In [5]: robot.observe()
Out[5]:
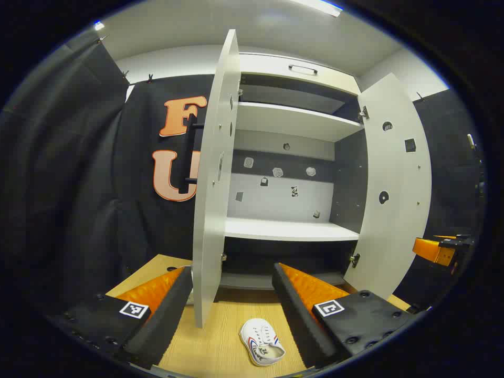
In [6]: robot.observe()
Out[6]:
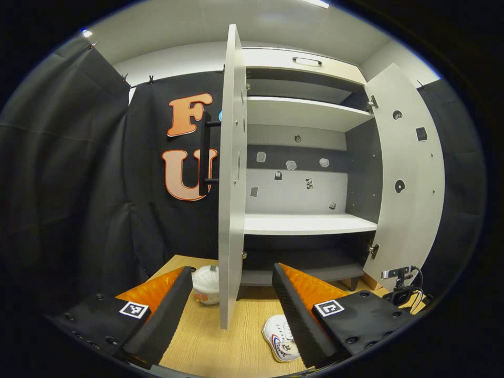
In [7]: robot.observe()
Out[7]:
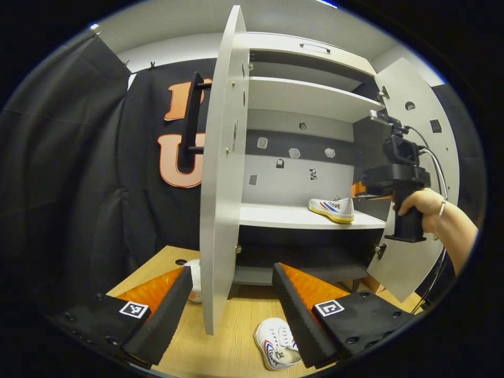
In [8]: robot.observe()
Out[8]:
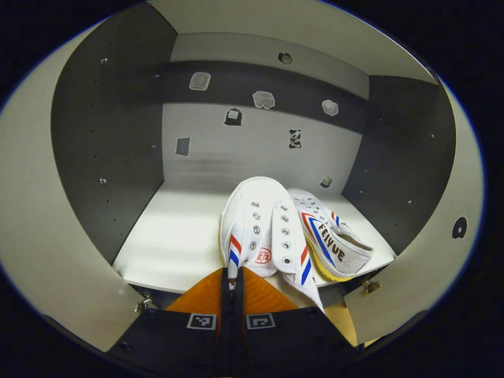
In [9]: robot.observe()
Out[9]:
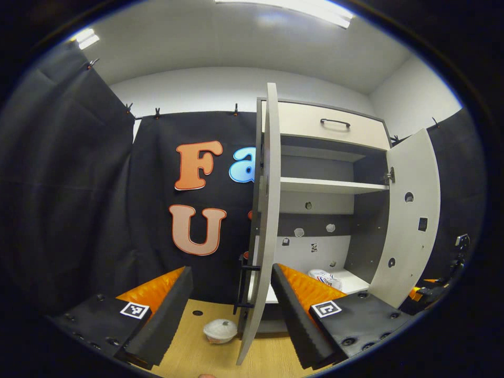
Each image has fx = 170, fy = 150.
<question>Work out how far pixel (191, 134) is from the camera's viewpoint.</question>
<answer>The range from the camera to pixel (191, 134) is 0.888 m.</answer>
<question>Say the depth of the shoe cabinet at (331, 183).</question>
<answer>The camera sees the shoe cabinet at (331, 183) at a depth of 0.479 m.</answer>
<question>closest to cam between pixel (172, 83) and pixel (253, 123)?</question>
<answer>Of pixel (172, 83) and pixel (253, 123), the camera is closer to pixel (253, 123).</answer>
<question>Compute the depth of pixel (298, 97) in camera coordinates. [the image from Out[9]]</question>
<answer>From the lens, pixel (298, 97) is about 1.188 m away.</answer>
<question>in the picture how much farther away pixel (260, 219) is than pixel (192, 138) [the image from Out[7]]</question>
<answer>From the viewpoint, pixel (260, 219) is farther than pixel (192, 138) by approximately 0.224 m.</answer>
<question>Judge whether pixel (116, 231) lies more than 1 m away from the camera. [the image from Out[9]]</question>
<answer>No</answer>
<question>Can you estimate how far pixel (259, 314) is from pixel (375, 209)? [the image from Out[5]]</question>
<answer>The actual distance between pixel (375, 209) and pixel (259, 314) is close to 0.532 m.</answer>
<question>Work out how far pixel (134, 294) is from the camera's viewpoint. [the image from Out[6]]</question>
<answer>The distance from the camera to pixel (134, 294) is 0.071 m.</answer>
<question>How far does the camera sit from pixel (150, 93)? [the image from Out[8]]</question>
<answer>The estimated depth of pixel (150, 93) from the camera is 0.199 m.</answer>
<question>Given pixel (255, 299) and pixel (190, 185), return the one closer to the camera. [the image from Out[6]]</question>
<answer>Comparing pixel (255, 299) with pixel (190, 185), the nearer to the camera is pixel (255, 299).</answer>
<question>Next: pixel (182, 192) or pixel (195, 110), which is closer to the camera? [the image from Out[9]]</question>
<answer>Comparing pixel (182, 192) with pixel (195, 110), the nearer to the camera is pixel (182, 192).</answer>
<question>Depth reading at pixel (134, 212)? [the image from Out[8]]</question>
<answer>The camera is separated from pixel (134, 212) by 0.222 m.</answer>
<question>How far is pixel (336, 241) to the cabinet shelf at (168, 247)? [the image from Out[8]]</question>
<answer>The 3D distance between pixel (336, 241) and the cabinet shelf at (168, 247) comes to 0.227 m.</answer>
